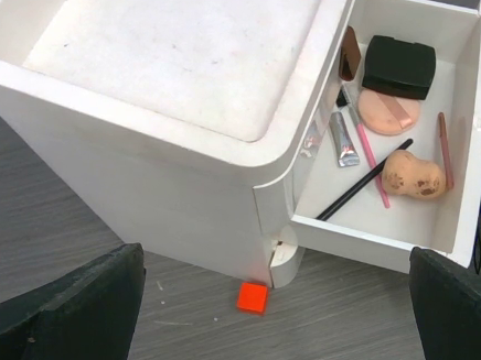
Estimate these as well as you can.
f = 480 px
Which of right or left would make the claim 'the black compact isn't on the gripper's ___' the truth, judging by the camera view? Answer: Left
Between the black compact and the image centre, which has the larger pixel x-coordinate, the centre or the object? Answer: The object
